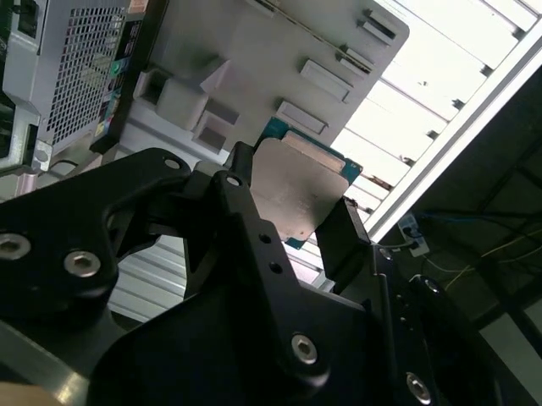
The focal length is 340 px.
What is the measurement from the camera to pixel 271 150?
0.14 m

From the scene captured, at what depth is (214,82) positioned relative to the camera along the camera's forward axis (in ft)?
1.06

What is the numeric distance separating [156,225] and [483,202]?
1483 mm

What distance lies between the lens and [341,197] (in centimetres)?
14.7

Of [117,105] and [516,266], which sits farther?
[516,266]

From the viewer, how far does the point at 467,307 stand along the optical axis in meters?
1.63

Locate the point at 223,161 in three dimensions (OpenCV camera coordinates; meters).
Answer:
(-0.057, -0.048, 0.409)

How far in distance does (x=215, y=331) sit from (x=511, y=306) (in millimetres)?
1604

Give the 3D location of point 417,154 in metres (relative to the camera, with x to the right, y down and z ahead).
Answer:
(0.174, -0.055, 0.393)

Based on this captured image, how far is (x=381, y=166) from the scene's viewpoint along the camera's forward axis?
0.40 m

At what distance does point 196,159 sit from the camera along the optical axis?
411 millimetres

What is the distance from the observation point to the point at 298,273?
0.50 meters

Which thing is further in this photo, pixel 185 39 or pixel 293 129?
pixel 185 39

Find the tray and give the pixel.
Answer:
(253, 51)

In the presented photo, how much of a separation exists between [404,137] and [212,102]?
0.725 feet

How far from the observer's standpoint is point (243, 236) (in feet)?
0.27

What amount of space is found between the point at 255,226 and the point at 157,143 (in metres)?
0.35

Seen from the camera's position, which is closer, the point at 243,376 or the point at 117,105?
the point at 243,376
